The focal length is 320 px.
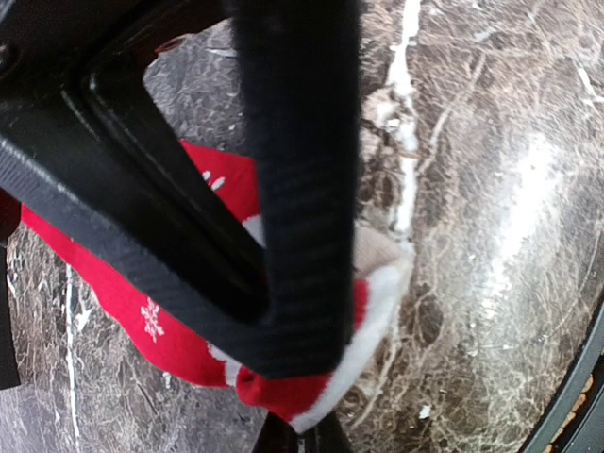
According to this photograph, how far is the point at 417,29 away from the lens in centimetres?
10.0

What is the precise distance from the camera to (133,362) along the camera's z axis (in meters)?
0.132

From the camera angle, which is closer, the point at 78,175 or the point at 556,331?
the point at 78,175

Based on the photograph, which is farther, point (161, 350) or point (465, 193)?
point (161, 350)

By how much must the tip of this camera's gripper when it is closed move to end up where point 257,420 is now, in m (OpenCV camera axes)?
(-0.017, 0.020, 0.017)

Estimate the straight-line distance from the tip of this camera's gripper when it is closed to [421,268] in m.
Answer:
0.056

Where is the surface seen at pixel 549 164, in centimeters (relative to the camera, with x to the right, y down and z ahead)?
(8.4, -2.1, 8.2)

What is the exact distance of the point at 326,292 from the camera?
0.123 feet

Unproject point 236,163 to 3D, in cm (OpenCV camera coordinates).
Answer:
(-2.0, -2.2, 11.0)

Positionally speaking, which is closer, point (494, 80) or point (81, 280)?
point (494, 80)

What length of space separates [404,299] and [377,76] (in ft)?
0.252

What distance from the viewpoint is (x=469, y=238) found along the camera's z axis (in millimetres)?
91

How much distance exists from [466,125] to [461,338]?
0.226 ft

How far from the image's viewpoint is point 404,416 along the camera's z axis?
9.2 cm

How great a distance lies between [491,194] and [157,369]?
5.86 inches

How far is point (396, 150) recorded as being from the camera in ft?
0.330

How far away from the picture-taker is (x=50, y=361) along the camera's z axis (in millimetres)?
160

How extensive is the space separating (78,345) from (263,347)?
164 mm

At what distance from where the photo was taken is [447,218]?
3.69 inches

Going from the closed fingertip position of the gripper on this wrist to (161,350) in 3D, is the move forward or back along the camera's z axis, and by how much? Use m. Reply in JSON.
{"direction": "forward", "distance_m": 0.022}

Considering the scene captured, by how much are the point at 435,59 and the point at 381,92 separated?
2.4 centimetres

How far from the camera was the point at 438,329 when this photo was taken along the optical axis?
0.092 meters

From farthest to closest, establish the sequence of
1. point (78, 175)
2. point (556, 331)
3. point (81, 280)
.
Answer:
point (81, 280)
point (556, 331)
point (78, 175)

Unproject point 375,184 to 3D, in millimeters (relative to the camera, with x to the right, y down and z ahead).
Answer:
(26, -14, 102)

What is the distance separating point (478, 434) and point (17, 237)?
29.7cm

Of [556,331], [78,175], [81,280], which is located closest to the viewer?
[78,175]

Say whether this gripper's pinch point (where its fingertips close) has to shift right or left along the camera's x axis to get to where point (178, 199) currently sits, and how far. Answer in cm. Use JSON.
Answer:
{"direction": "left", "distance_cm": 2.0}
